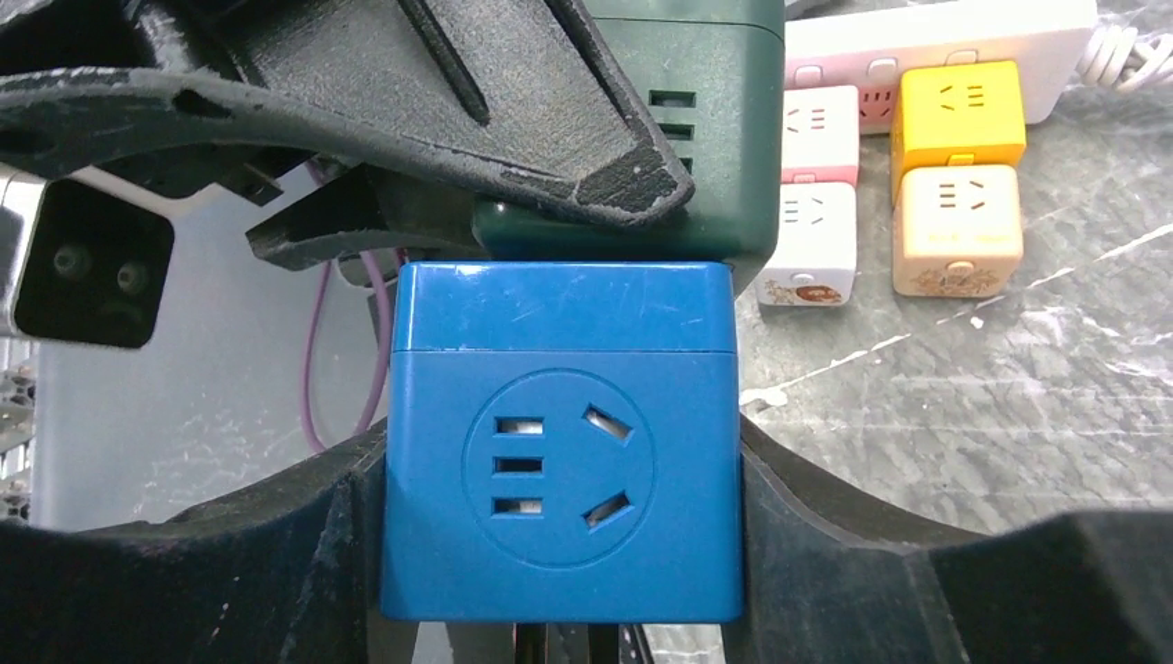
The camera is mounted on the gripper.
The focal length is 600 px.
Q: Turned a quarter turn counterclockwise, would the yellow plastic cube adapter at column 959, row 123 sit above the blue cube plug at column 563, row 455 in the picture?
A: Yes
Q: If you sort the blue cube plug at column 563, row 455 and the long white plastic power strip at column 852, row 49 by x ascending, which is at index 0, the long white plastic power strip at column 852, row 49 or the blue cube plug at column 563, row 455?
A: The blue cube plug
Q: If the items were listed from top to bottom as they appear in the image, would the long white plastic power strip at column 852, row 49 come before the blue cube plug at column 563, row 455?
A: Yes
